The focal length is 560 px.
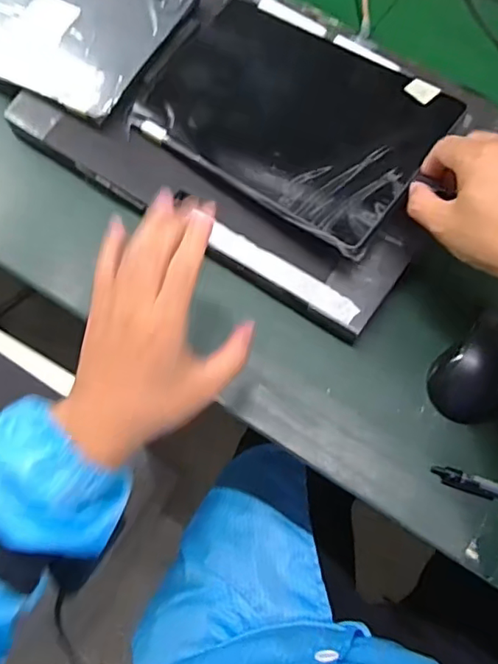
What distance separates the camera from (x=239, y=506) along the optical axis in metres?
0.619

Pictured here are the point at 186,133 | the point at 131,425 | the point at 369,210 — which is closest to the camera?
the point at 131,425

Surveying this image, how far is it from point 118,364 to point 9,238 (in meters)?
0.238

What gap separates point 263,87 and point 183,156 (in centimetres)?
9.4

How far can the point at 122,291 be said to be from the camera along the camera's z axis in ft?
1.242

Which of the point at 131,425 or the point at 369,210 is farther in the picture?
the point at 369,210

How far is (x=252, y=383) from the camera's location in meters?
0.482

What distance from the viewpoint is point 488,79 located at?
77.7cm

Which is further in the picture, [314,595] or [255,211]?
[314,595]

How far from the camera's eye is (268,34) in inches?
21.32

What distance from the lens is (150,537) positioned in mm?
984

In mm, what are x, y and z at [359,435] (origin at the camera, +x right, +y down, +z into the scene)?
(92, 86, 457)

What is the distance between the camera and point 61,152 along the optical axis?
532 millimetres

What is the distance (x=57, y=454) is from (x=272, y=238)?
0.255 meters

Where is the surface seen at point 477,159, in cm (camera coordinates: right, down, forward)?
(15.4, -11.6, 38.7)

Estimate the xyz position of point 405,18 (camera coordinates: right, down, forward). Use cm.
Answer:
(21.2, -42.0, 79.2)

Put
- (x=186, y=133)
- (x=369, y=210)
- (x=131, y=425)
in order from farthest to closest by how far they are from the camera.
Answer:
(x=186, y=133) > (x=369, y=210) > (x=131, y=425)

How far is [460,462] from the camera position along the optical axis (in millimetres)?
451

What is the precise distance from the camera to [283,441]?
1.524 feet

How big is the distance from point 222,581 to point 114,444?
0.910ft

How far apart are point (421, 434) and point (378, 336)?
0.093 m

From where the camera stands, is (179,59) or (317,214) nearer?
(317,214)

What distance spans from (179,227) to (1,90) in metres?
0.296
